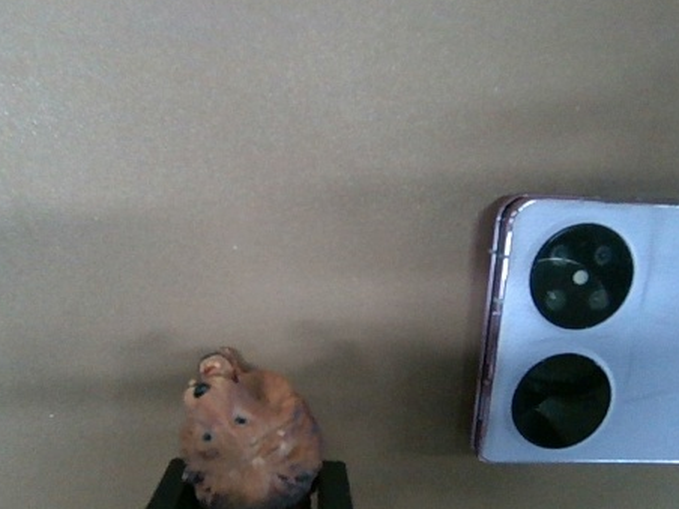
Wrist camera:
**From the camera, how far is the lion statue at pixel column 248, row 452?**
12.9 centimeters

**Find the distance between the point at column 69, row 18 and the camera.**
16.4 centimeters

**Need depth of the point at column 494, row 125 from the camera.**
18.4 centimeters

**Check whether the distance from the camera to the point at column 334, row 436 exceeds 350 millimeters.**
No

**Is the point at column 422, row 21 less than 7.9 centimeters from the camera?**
No

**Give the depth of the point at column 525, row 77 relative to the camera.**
18.4 centimeters

